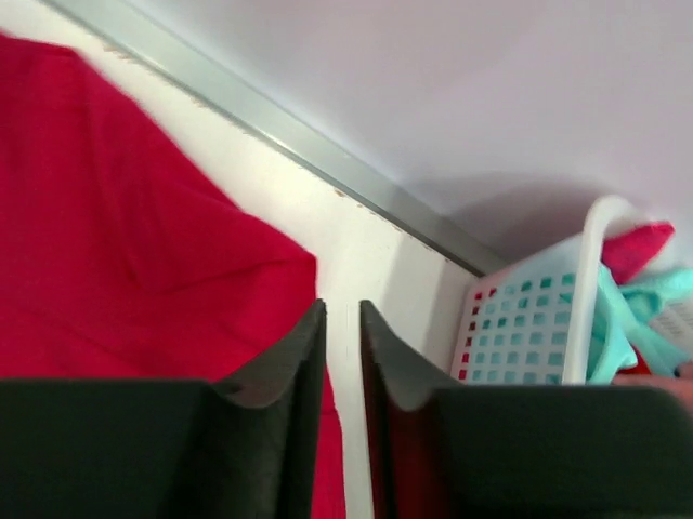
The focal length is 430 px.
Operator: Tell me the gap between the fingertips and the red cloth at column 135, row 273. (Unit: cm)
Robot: around 9.3 cm
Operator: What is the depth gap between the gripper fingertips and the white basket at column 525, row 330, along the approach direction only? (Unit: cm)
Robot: around 3.1 cm
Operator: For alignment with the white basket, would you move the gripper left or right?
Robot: right
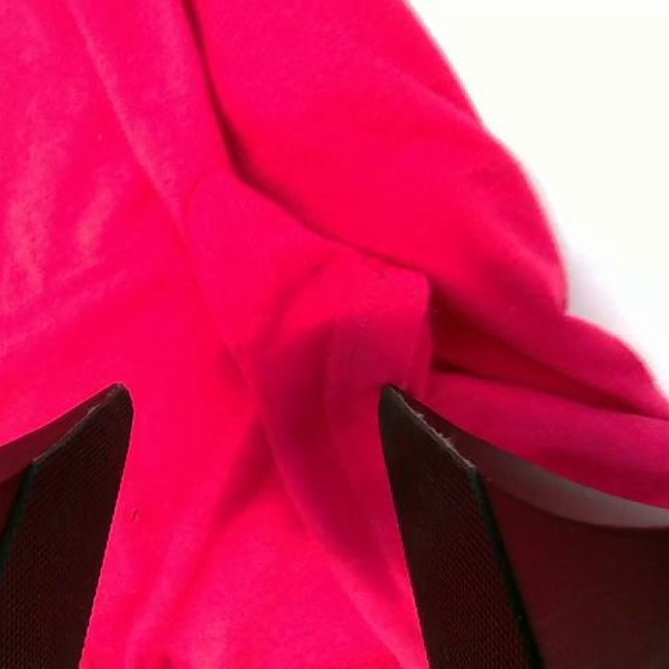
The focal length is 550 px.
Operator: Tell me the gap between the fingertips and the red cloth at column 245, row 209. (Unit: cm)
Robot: around 5.6 cm
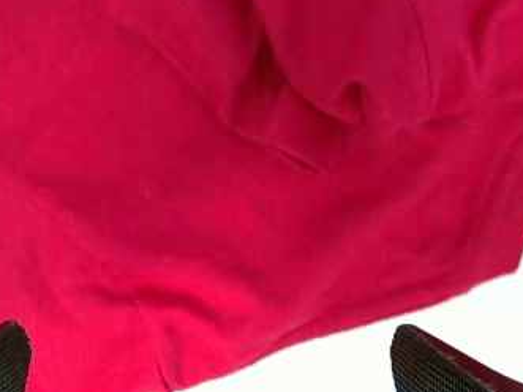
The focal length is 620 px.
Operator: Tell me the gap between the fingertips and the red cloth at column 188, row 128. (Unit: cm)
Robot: around 9.7 cm
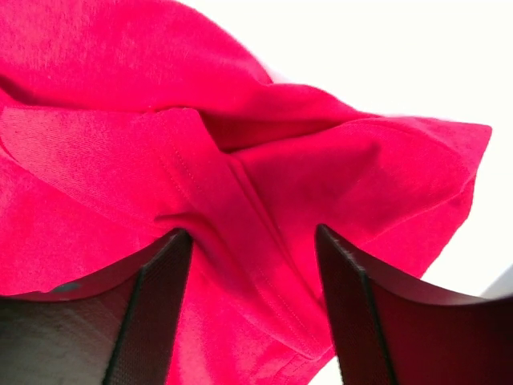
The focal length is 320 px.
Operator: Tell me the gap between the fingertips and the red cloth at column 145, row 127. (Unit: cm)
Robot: around 6.5 cm
